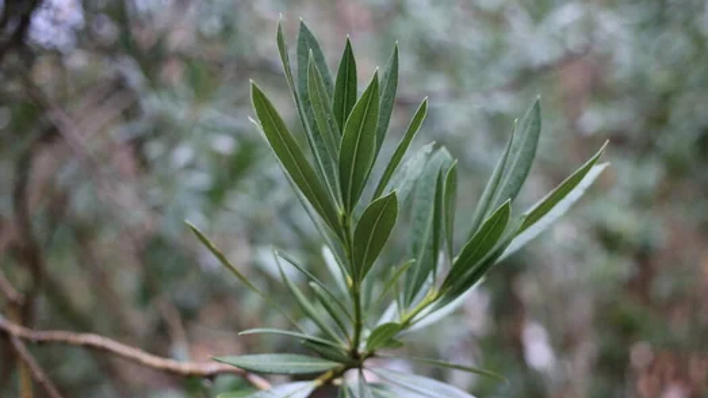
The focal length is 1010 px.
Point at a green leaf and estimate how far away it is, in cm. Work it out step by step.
Location: (424, 224)
Opposite edges: (410, 302), (437, 150)
Size in the image = √((437 − 410)² + (302 − 150)²) = 154 px
Physical size ≈ 7.1 cm
Distance from the camera = focal length × physical size ÷ size in the image = 1010 × 7.1 ÷ 154 = 46.6 cm
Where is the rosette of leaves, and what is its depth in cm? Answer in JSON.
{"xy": [364, 247], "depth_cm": 40.8}
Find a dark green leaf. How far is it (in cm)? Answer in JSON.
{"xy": [444, 394], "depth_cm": 46.1}
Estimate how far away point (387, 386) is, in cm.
47.1
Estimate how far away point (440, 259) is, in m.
0.461
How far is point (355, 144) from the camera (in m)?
0.387
